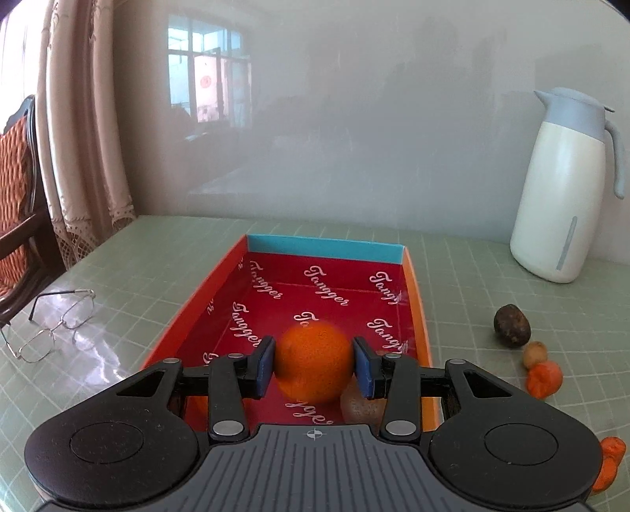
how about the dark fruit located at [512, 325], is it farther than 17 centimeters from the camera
yep
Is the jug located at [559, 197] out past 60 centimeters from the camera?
nope
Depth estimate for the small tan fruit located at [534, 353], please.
19.7 centimeters
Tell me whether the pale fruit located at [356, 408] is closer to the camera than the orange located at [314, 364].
nope
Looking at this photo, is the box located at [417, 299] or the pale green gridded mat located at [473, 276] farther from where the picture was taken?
the pale green gridded mat
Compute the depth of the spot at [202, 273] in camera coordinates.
34.6 centimeters
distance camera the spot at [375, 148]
42.2 centimeters
